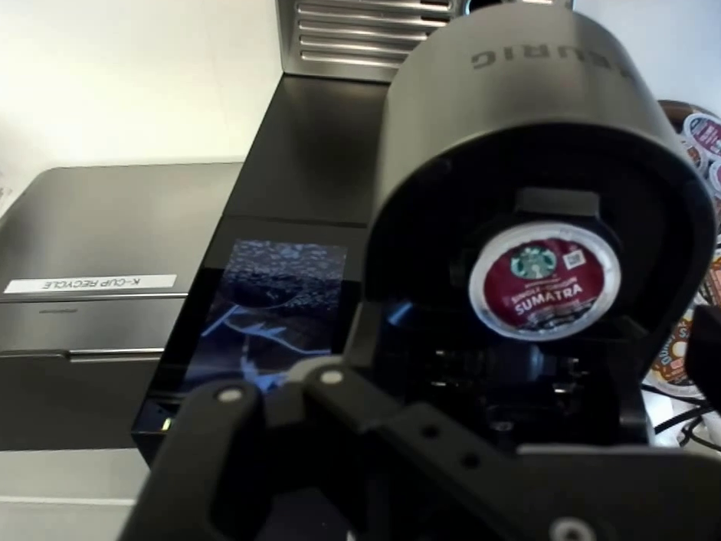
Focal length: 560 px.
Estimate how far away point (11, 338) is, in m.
0.364
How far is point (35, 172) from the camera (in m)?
0.515
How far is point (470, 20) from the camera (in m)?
0.214
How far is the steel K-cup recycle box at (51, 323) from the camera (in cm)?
44.8
